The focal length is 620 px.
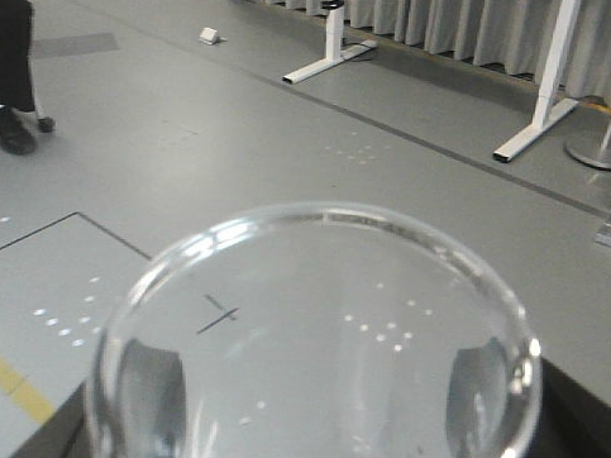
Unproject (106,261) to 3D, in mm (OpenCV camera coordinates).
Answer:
(-557, 91, 1776)

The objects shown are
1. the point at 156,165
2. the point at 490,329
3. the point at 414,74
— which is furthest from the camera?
the point at 414,74

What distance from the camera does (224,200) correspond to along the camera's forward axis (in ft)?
6.713

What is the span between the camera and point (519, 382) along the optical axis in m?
0.097

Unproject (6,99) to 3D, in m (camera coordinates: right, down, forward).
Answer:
(-1.003, -0.437, 2.143)

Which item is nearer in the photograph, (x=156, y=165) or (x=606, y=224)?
(x=606, y=224)

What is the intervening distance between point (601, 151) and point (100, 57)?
226.1 cm

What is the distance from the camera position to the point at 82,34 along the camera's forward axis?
3.278 meters

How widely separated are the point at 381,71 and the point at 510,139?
80.1 cm

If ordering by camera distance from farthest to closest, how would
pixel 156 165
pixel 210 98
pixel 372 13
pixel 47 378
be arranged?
pixel 372 13
pixel 210 98
pixel 156 165
pixel 47 378

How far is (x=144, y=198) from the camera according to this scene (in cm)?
204.2

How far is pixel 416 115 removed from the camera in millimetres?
2598

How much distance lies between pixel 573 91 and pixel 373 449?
2.928 m

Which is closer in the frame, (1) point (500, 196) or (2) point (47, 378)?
(2) point (47, 378)

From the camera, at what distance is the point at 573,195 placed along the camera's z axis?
2129 millimetres

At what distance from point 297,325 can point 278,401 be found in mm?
16

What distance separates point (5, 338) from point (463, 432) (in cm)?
162.7

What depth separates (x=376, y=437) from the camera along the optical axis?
0.403ft

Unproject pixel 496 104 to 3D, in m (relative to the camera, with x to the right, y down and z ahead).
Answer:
(0.828, -0.541, 2.700)

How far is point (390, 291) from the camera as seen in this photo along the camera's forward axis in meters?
0.118

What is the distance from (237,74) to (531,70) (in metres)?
1.355

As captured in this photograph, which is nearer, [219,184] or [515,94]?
[219,184]

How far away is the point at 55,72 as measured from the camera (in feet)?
9.380
